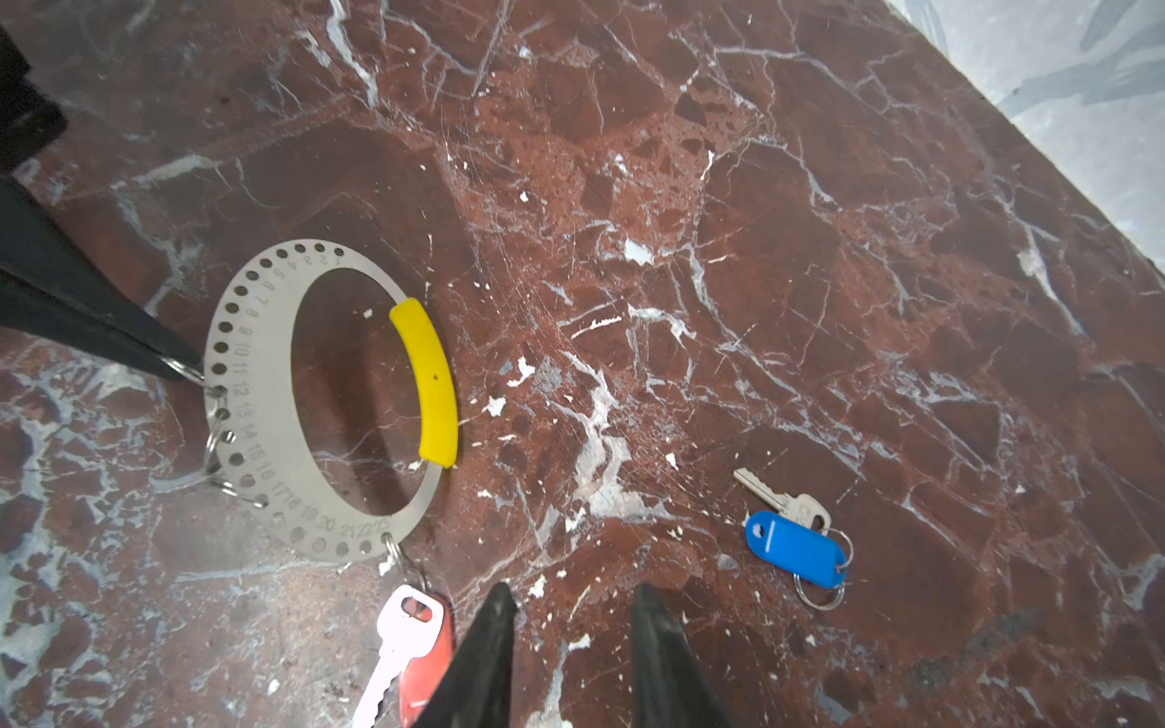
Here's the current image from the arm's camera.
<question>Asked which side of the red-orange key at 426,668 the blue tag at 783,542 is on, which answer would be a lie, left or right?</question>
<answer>Left</answer>
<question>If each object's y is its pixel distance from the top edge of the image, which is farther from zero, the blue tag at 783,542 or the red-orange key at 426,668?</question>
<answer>The red-orange key</answer>
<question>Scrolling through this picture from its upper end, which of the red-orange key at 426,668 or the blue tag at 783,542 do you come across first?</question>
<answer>The blue tag</answer>
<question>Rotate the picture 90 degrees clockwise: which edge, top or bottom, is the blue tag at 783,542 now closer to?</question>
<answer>Bottom</answer>
